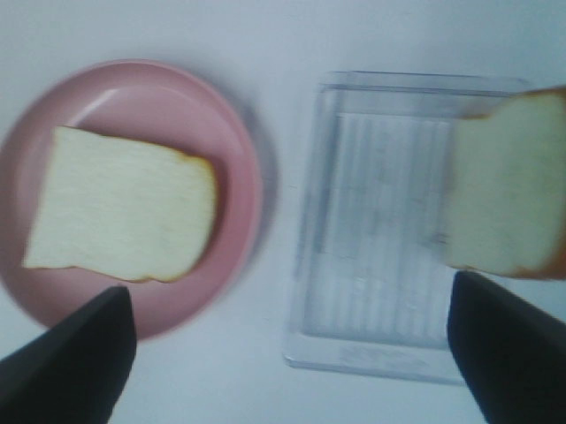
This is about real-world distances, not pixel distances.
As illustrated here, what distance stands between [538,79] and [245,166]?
223 millimetres

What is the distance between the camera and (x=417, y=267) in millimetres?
331

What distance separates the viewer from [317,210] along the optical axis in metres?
0.336

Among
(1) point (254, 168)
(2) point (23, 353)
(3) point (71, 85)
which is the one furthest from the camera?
(3) point (71, 85)

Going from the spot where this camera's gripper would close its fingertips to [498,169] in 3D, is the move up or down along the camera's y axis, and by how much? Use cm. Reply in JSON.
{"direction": "up", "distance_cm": 4.7}

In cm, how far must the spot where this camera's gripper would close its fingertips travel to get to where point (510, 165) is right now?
17.6

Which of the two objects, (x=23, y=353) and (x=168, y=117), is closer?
(x=23, y=353)

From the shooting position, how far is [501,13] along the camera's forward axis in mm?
331

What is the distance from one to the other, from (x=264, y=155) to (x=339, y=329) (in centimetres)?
14.5

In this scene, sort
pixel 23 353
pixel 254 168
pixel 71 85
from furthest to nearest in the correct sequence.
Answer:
1. pixel 71 85
2. pixel 254 168
3. pixel 23 353

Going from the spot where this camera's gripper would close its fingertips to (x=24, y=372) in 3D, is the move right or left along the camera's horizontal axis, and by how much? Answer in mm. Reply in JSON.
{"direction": "left", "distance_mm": 46}

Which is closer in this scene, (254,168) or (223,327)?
(254,168)

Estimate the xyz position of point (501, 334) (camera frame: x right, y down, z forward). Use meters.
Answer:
(0.046, 0.029, 0.094)

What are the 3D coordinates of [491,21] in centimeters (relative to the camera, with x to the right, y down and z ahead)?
(15.4, -13.0, 33.2)

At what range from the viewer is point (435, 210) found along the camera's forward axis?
1.087ft

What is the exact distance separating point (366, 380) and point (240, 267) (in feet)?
0.419

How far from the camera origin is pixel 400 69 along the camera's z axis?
0.337 metres

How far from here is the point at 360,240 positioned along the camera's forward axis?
1.102 feet

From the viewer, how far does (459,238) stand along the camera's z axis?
296mm

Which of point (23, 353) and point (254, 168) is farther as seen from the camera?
point (254, 168)

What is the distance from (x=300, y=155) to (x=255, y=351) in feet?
0.508

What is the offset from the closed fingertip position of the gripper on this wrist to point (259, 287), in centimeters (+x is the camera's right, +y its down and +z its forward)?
(-1.8, 3.9, 22.1)

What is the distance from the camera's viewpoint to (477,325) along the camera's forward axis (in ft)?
0.339

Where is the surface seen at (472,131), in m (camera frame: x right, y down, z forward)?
(0.126, -0.043, 0.295)

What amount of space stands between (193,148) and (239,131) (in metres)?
0.047

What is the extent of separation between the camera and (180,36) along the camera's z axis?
0.357 metres

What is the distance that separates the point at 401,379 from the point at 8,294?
296 mm
